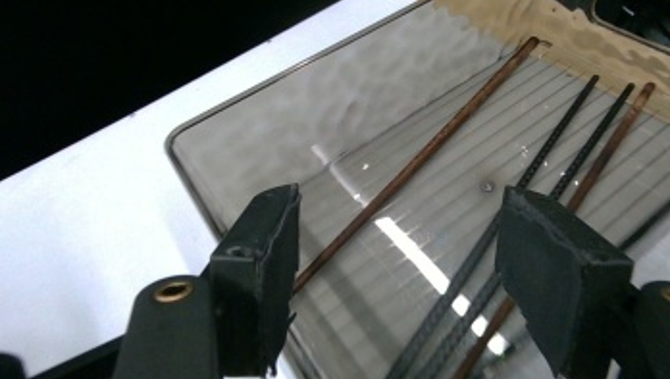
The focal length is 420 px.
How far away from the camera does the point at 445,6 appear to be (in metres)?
0.235

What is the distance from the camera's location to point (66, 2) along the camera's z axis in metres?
0.338

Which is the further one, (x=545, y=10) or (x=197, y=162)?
(x=545, y=10)

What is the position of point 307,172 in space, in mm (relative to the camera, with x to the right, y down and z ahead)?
(-16, -11, 254)

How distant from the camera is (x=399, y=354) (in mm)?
187

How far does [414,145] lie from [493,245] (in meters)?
0.080

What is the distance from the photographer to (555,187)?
22.1 cm

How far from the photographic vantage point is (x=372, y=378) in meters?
0.184

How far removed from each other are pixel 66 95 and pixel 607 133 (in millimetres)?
413

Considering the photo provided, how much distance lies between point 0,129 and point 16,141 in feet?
0.045

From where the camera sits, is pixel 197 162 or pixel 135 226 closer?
pixel 197 162

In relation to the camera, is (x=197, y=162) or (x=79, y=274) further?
(x=79, y=274)

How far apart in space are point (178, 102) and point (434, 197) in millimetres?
214

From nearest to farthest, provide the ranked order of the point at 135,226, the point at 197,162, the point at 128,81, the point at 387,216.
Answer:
the point at 197,162
the point at 387,216
the point at 135,226
the point at 128,81

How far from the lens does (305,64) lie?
20.7 centimetres

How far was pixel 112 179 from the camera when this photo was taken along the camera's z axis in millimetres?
291

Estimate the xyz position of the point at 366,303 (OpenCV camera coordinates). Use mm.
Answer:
(16, 55, 204)

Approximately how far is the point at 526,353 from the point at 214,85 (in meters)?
0.282

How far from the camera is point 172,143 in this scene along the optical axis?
7.31 inches

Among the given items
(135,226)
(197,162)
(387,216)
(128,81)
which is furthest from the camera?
(128,81)

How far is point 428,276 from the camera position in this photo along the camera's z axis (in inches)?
8.12

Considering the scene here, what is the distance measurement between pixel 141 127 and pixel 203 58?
0.465 ft

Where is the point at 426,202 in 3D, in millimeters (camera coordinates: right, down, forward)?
(51, 7, 231)
